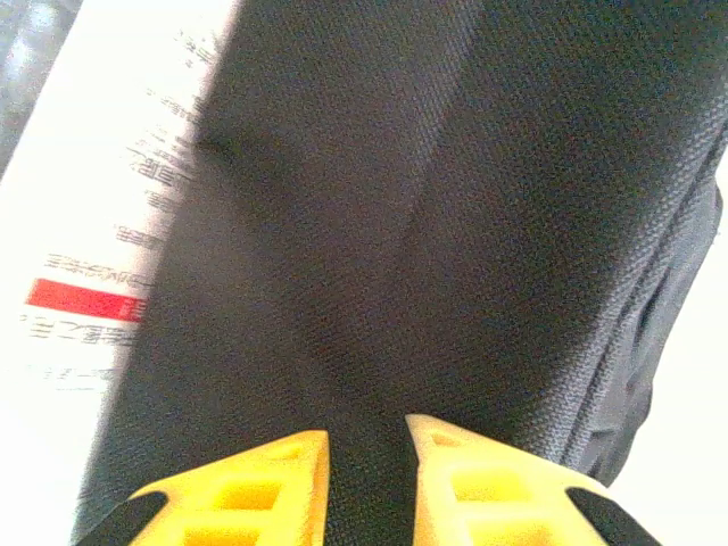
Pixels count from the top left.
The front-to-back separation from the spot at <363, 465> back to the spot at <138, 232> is 3 cm.
